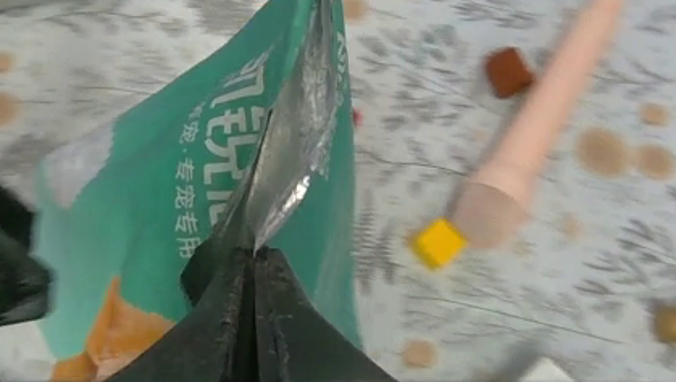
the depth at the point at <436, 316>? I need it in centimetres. 49.2 cm
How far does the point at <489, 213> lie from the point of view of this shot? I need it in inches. 18.8 in
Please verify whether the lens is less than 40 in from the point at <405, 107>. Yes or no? Yes
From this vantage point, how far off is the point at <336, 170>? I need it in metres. 0.152 m
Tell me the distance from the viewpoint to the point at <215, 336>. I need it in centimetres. 9.4 cm
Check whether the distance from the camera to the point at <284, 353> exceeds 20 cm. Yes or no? No
